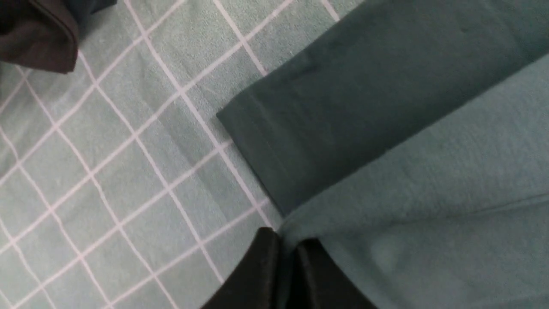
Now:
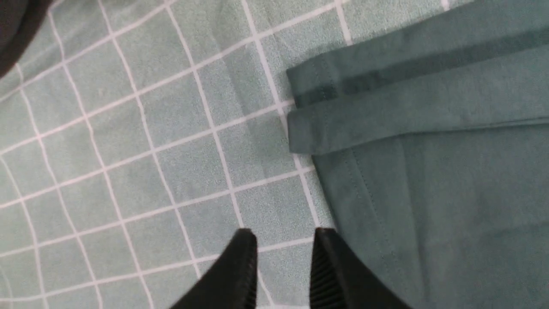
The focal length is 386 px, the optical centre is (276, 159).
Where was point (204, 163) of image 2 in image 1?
[168, 223]
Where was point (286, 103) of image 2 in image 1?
[225, 144]
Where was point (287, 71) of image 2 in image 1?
[217, 114]
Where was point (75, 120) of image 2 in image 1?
[42, 216]
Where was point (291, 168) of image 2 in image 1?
[248, 205]
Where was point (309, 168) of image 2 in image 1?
[265, 200]
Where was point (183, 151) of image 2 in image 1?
[146, 217]
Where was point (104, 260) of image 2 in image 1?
out of view
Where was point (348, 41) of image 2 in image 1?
[263, 72]
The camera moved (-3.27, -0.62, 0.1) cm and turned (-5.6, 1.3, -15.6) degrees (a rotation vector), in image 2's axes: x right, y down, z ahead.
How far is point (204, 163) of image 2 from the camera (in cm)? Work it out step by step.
Match in image 1: (168, 223)
Lens distortion: small
Without the rotation = (168, 223) rotated by (5.6, -1.3, 15.6) degrees = (151, 153)
Disparity in x = 151 - 204 = -53 px
Pixels from centre = 151 - 276 = -125 px
Depth = (focal length * move right - pixels from centre * move ahead) / disparity = (386 * (-3.27) - (-125) * 0.1) / (-53) = (-1262.22 - (-12.5)) / (-53) = -1249.72 / (-53) = 23.6 cm
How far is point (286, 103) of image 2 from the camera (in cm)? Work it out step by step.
Match in image 1: (225, 144)
Lens distortion: small
Without the rotation = (225, 144) rotated by (5.6, -1.3, 15.6) degrees = (227, 92)
Disparity in x = 227 - 286 = -59 px
Pixels from centre = 227 - 276 = -49 px
Depth = (focal length * move right - pixels from centre * move ahead) / disparity = (386 * (-3.27) - (-49) * 0.1) / (-59) = (-1262.22 - (-4.9)) / (-59) = -1257.32 / (-59) = 21.3 cm
